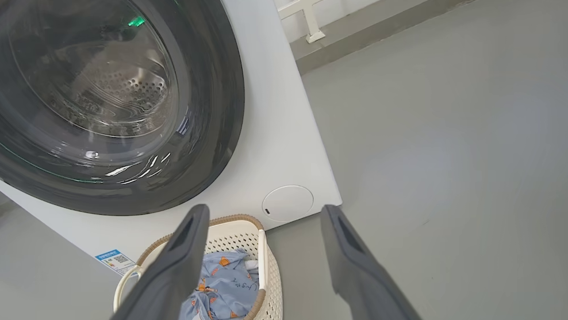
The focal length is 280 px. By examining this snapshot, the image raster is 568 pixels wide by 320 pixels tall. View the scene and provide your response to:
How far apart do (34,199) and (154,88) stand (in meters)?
0.324

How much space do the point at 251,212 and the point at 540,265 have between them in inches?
17.98

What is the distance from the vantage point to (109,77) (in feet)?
1.352

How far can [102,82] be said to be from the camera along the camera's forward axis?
0.415 meters

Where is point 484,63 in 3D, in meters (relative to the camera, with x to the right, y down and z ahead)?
(0.538, -0.259, 0.809)

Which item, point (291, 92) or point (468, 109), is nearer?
point (291, 92)

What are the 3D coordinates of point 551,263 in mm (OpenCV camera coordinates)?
(373, 145, 412)

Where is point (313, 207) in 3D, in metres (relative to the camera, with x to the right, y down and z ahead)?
(0.059, 0.098, 0.591)

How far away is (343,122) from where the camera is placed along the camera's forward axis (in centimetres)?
84.9

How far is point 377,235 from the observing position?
1.771ft

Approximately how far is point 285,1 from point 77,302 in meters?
1.248

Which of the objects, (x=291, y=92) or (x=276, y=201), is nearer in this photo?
(x=291, y=92)

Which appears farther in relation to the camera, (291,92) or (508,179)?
(508,179)

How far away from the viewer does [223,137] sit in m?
0.406

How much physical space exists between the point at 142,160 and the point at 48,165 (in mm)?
158

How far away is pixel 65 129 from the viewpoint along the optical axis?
0.441 meters

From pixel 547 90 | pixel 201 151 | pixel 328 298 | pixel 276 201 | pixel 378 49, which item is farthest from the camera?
pixel 378 49

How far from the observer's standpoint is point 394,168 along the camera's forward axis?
64.8cm

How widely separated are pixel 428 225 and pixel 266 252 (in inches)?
11.65

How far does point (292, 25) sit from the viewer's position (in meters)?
1.225

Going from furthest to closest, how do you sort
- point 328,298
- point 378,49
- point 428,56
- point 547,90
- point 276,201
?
point 378,49 → point 428,56 → point 547,90 → point 276,201 → point 328,298

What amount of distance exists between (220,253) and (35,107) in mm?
411

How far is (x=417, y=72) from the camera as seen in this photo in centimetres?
90.3
